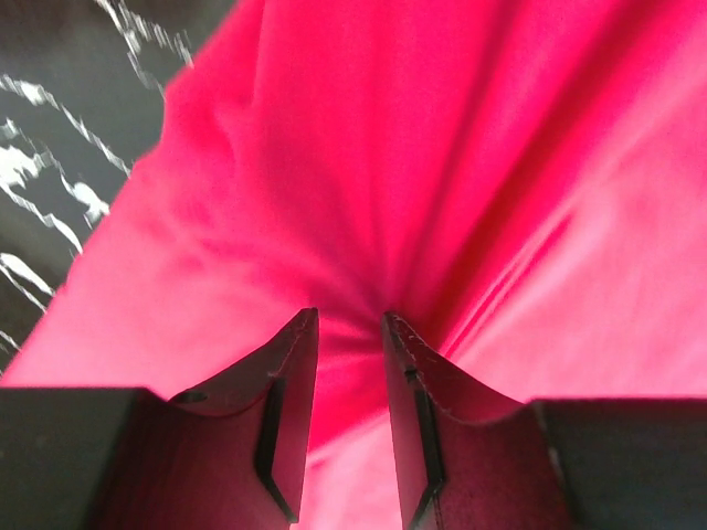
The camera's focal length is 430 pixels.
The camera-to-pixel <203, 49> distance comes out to 4.8 inches.
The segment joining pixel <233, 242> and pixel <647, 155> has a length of 4.7 inches.
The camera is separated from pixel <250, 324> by 6.5 inches.
